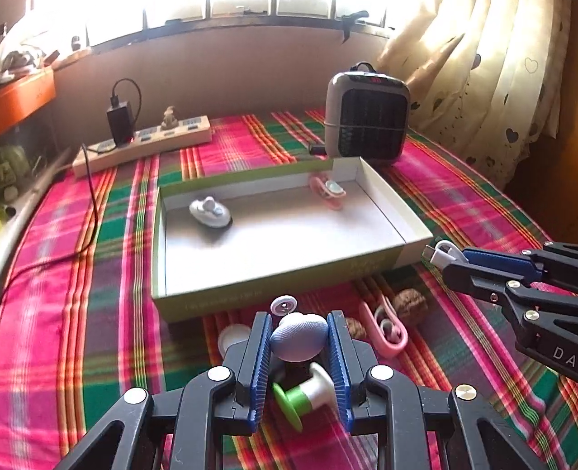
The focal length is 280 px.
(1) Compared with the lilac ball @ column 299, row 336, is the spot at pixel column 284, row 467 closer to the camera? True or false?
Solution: False
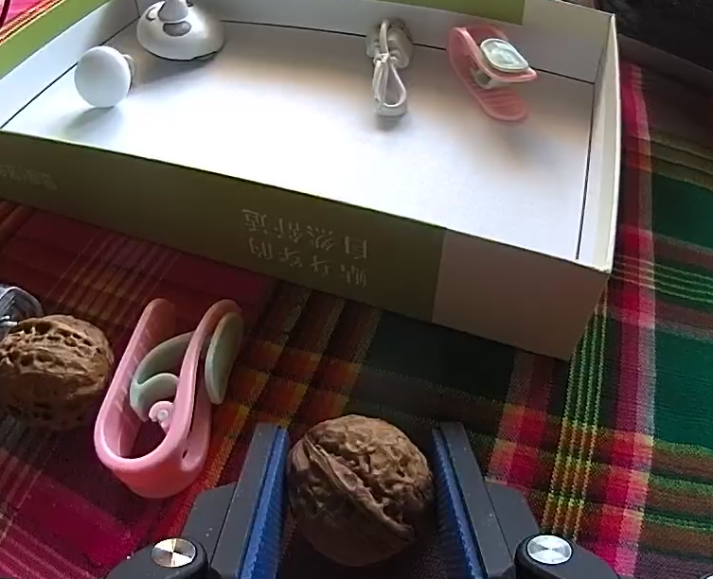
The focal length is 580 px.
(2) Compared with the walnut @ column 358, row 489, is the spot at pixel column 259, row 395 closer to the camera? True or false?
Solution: False
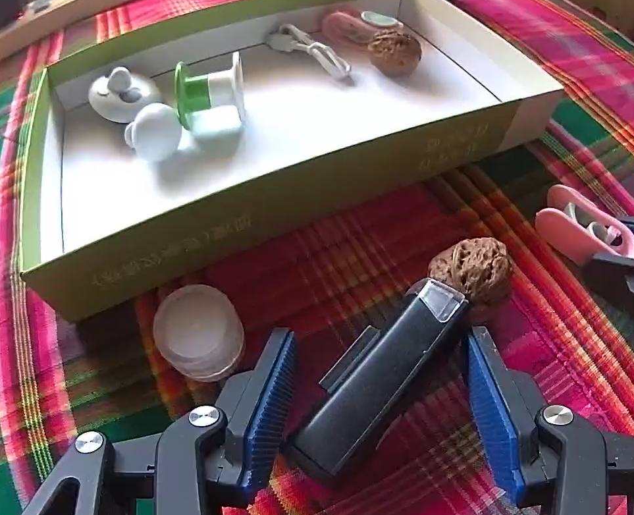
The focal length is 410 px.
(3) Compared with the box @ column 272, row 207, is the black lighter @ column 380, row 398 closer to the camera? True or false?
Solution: True
